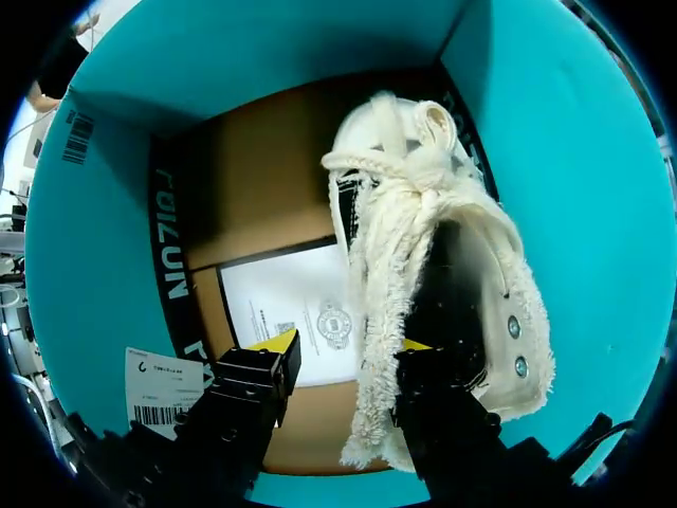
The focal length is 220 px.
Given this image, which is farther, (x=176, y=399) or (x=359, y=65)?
(x=359, y=65)

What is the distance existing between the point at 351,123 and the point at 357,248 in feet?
0.226

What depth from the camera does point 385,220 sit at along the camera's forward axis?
8.0 cm

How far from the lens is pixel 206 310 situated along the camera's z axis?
16.6 centimetres

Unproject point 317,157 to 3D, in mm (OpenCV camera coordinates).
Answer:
(-17, -71, 158)

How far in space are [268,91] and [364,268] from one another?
0.173 m

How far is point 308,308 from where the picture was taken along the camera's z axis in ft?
0.523

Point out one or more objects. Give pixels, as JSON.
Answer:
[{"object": "tag", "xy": [159, 376]}]

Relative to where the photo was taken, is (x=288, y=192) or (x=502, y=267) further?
(x=288, y=192)

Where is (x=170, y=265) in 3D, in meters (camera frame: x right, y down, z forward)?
(-0.138, 0.011, 0.144)

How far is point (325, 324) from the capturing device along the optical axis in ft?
0.520

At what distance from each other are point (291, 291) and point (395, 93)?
18.3 cm

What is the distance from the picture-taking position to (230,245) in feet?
0.538

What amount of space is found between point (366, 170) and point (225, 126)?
15.8cm

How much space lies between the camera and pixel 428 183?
7.8 centimetres

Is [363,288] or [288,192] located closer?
[363,288]

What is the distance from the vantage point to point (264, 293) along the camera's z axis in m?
0.162

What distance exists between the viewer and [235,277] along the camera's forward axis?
0.164m
